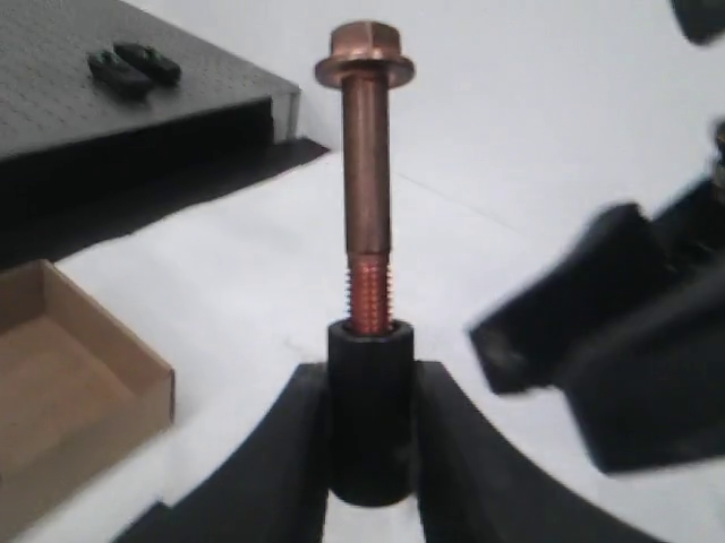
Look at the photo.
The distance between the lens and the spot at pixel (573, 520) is 63mm.
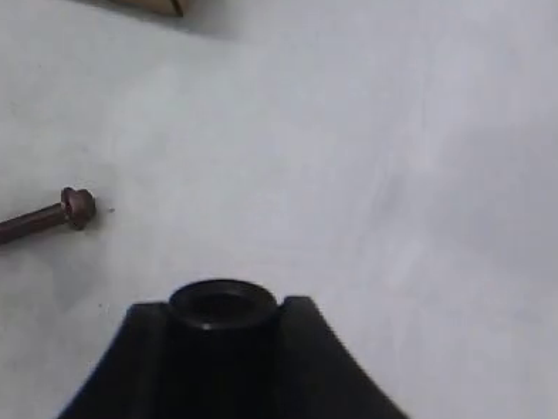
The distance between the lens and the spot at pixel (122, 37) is 326mm.
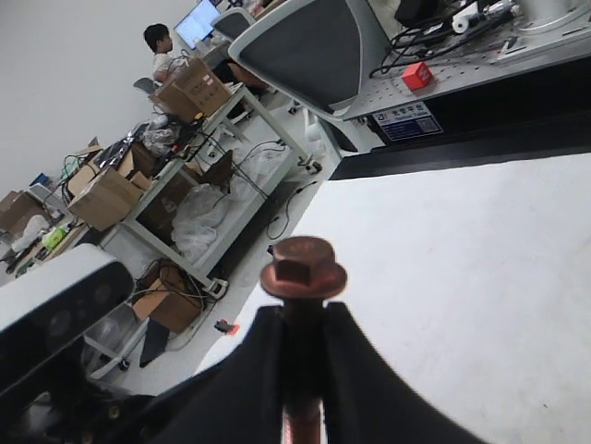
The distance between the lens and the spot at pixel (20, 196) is 2976mm.
